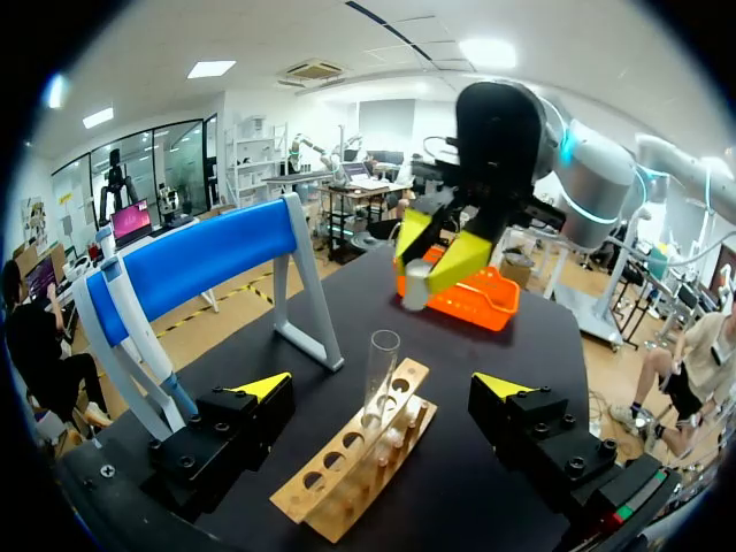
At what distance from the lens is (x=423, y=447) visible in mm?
276

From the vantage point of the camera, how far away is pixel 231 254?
0.751 ft

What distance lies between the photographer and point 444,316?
0.528 meters

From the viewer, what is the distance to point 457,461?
254mm

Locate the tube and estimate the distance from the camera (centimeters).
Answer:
(382, 366), 17.4 centimeters

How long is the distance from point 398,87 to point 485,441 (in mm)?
5267

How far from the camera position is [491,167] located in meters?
0.160

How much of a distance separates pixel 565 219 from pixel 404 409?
305mm

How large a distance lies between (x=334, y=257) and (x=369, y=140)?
4224mm

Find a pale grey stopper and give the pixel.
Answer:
(416, 288)

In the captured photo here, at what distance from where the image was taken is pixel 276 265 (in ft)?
1.171

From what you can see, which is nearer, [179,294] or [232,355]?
[179,294]

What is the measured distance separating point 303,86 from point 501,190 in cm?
512.6

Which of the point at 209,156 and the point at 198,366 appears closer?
the point at 198,366

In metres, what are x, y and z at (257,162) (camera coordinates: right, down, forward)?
(-2.237, -2.276, 3.638)

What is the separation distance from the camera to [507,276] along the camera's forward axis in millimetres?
2074

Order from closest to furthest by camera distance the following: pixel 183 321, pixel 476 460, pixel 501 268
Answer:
1. pixel 476 460
2. pixel 183 321
3. pixel 501 268

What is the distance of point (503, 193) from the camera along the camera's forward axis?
0.502 feet

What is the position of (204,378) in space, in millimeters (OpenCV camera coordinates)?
(-308, 161, 326)
